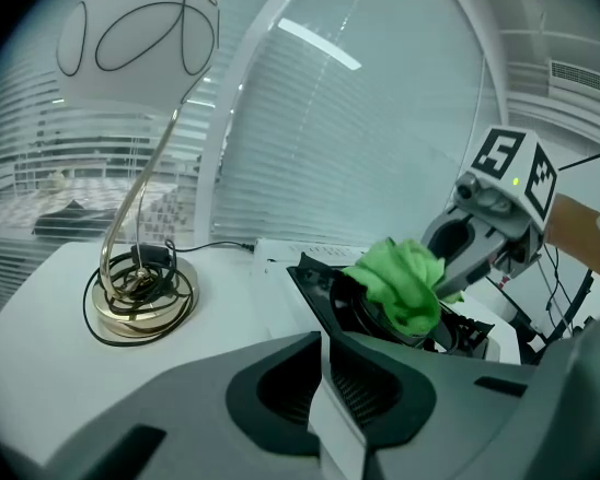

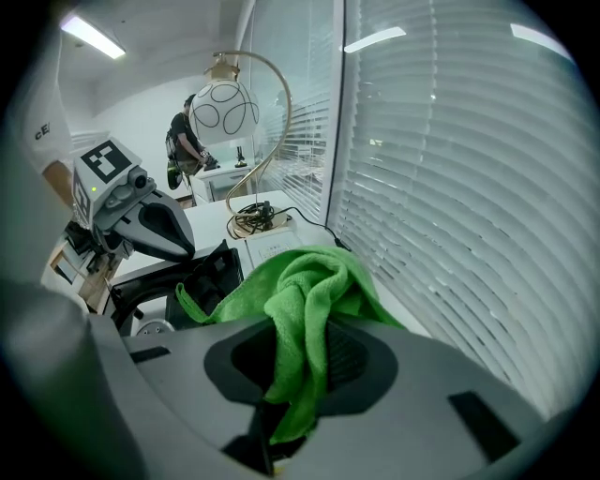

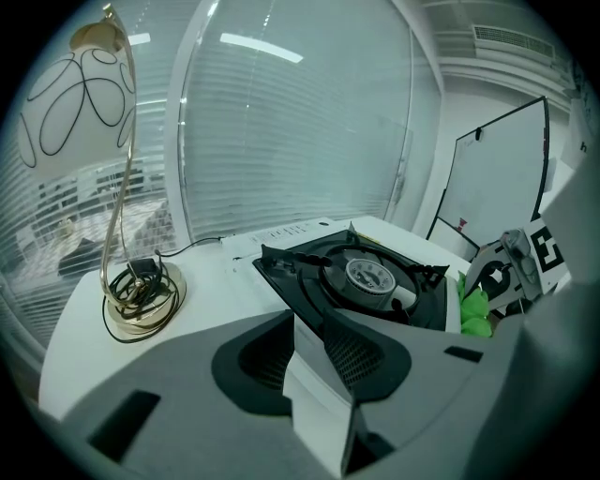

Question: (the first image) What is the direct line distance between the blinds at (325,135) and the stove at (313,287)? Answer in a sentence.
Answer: The blinds at (325,135) and the stove at (313,287) are 15.1 inches apart.

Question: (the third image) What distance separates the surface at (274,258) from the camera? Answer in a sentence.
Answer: The distance from the camera to the surface at (274,258) is 6.4 inches.

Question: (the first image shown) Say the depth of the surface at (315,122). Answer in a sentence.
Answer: The surface at (315,122) sits 14.0 inches from the camera.

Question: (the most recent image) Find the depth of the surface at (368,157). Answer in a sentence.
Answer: Along the camera's viewing axis, the surface at (368,157) is 22.9 inches out.

